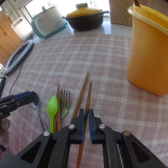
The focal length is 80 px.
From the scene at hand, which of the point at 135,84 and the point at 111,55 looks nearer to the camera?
the point at 135,84

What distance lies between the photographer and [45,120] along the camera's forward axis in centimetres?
15.6

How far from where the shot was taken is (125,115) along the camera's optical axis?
12.6 centimetres

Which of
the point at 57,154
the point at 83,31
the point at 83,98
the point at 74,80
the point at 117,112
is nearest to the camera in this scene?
the point at 57,154

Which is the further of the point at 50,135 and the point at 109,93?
the point at 109,93

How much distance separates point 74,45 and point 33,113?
0.783 feet

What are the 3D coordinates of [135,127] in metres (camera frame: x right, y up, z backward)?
(0.096, -0.079, -0.111)

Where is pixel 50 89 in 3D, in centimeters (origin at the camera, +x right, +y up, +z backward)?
(-8.4, -1.2, -18.9)

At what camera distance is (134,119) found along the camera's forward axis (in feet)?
0.39

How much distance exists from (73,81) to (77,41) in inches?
6.15

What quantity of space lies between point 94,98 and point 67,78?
0.08 metres

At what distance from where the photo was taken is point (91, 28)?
0.27 m

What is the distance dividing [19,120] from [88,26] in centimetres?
41.7

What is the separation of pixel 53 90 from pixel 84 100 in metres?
0.08

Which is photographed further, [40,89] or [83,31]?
[83,31]

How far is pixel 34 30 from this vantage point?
0.26 m

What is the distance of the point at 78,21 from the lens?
0.23 meters

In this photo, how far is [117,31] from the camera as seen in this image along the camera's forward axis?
245 mm

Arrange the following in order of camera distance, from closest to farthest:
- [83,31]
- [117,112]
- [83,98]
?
1. [117,112]
2. [83,98]
3. [83,31]

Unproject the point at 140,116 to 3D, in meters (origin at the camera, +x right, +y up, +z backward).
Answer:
(0.108, -0.060, -0.117)

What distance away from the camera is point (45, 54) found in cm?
26.6

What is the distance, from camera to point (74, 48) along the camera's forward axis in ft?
0.77

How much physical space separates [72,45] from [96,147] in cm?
28.5
